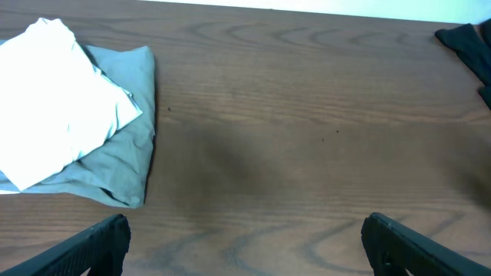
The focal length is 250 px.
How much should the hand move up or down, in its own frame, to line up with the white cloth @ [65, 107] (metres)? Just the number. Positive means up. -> -0.036
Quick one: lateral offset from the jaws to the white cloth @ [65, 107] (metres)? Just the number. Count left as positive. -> 0.244
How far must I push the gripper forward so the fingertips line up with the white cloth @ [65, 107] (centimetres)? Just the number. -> 24.4
